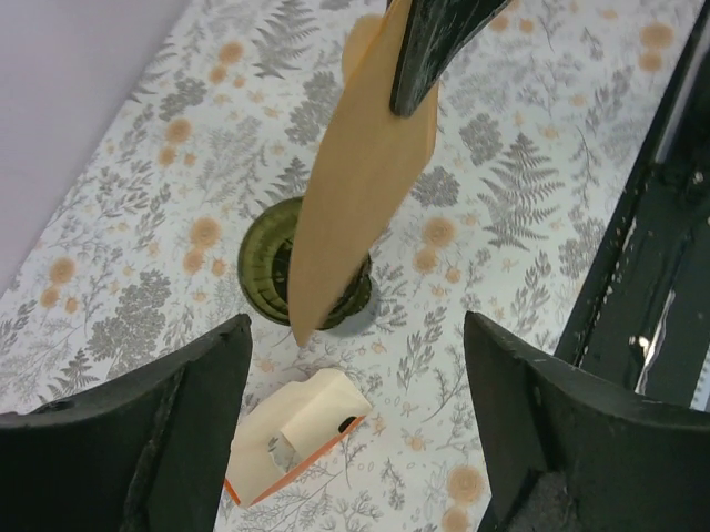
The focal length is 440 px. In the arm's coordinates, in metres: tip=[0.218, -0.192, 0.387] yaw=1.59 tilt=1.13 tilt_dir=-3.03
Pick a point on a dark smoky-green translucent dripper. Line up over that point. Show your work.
Dark smoky-green translucent dripper: at (267, 244)
Going straight down, the gripper lands at: (420, 364)
Offset right in the image ≈ -0.114 m
Offset up in the image ≈ 0.094 m
Image right, in the arm's axes = (cos(yaw), sin(yaw)) = (cos(1.59), sin(1.59)) = (-0.019, 1.000)
Image up, in the arm's axes = (-sin(yaw), cos(yaw)) = (-1.000, -0.019)
Move = offset right * image right + offset up * image up = -0.114 * (-0.019, 1.000) + 0.094 * (-1.000, -0.019) = (-0.092, -0.116) m
New position = tip + move = (0.218, -0.192) + (-0.092, -0.116) = (0.126, -0.308) m
Length of the move = sqrt((-0.092)^2 + (-0.116)^2) = 0.148 m
Lined up already (within 0.02 m)? 0.148 >= 0.02, so no
